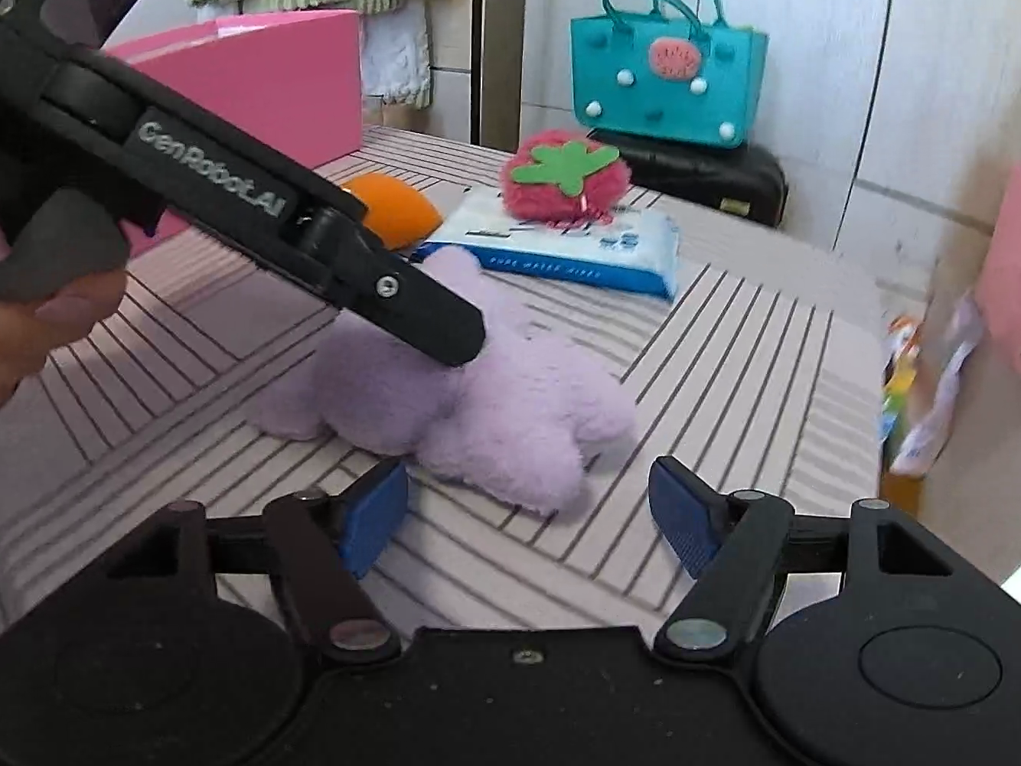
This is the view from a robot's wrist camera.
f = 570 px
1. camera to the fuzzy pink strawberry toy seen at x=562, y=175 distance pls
277 millimeters.
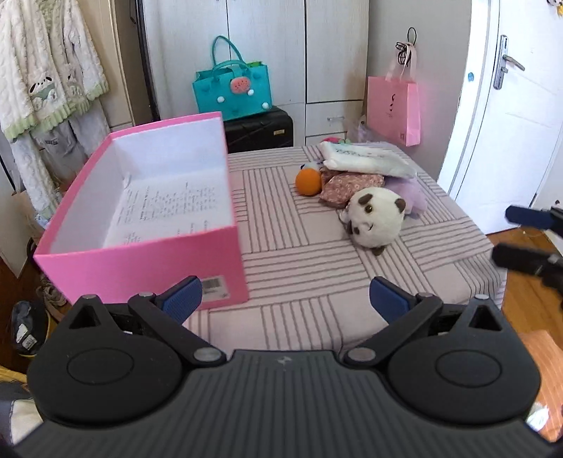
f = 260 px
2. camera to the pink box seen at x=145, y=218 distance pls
356 millimeters.
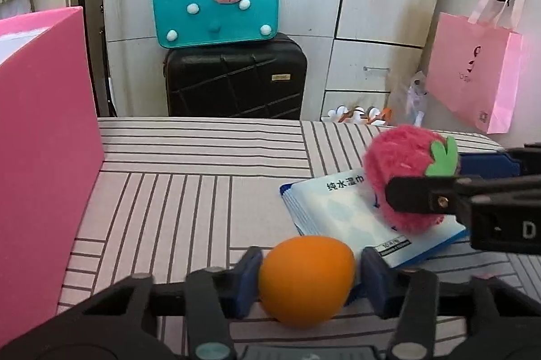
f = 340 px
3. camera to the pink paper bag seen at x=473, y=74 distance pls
756 millimeters.
